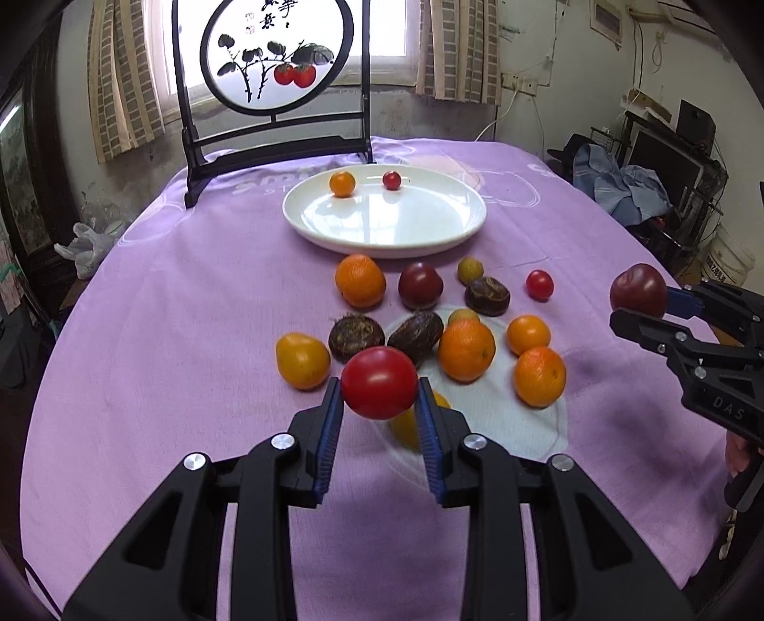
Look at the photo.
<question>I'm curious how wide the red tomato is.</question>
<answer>0.030 meters</answer>
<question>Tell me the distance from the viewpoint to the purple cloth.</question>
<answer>0.227 meters</answer>
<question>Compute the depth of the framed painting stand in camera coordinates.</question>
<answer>0.389 meters</answer>
